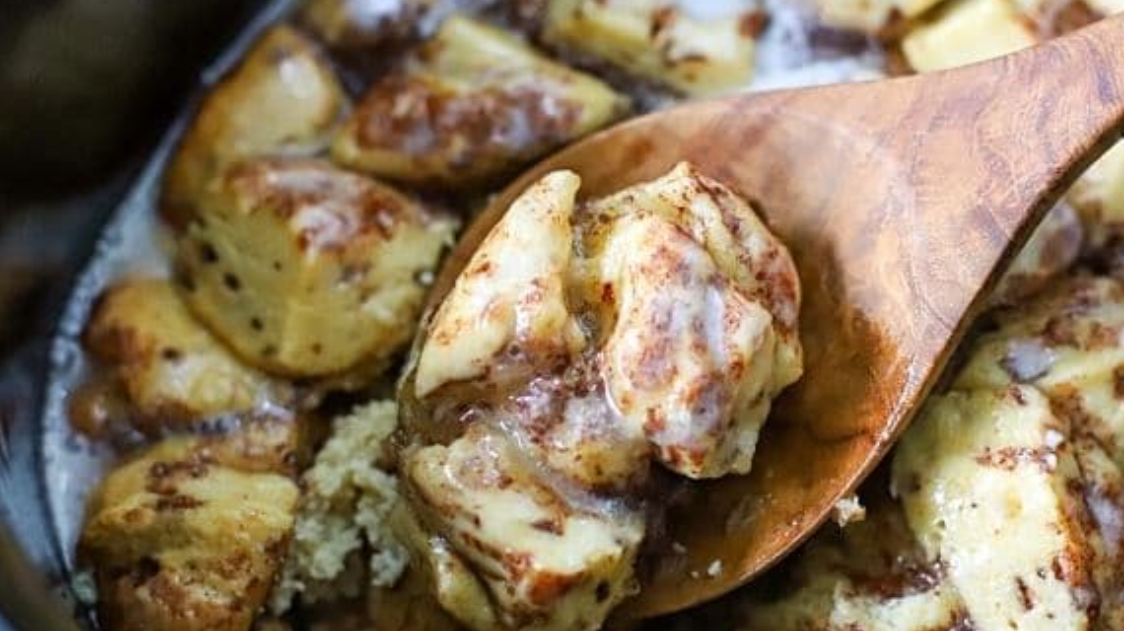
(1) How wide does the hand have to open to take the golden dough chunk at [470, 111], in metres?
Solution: Just about 0.025 m.
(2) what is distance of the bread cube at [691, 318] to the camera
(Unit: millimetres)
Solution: Somewhere near 356 mm.
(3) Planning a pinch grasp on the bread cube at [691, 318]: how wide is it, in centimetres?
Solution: About 2.6 cm, judging by the image.
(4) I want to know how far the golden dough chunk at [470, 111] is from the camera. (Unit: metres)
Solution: It's about 0.407 m away.
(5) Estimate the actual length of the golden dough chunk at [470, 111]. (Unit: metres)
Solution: It comes to about 0.043 m.
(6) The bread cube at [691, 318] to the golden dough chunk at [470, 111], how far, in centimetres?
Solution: My estimate is 6.8 cm.
